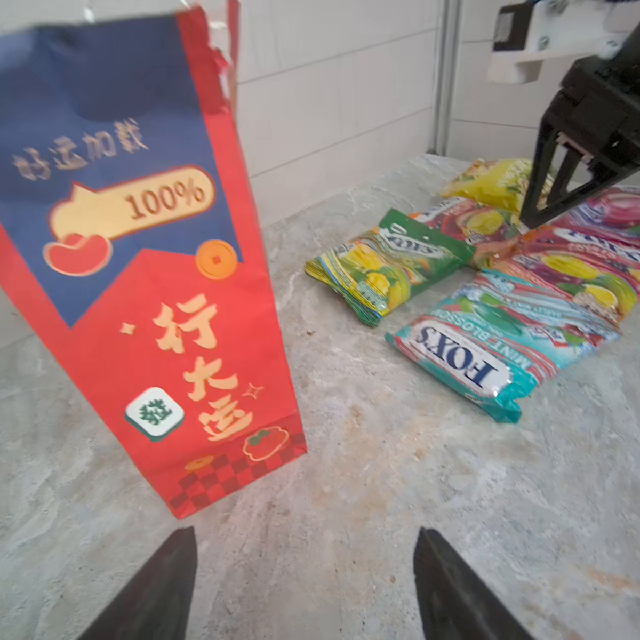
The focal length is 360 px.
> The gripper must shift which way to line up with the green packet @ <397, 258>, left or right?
Hmm, right.
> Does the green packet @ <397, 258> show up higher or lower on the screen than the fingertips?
The green packet @ <397, 258> is higher in the picture.
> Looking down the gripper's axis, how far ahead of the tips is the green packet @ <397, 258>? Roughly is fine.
Estimated 36 cm.
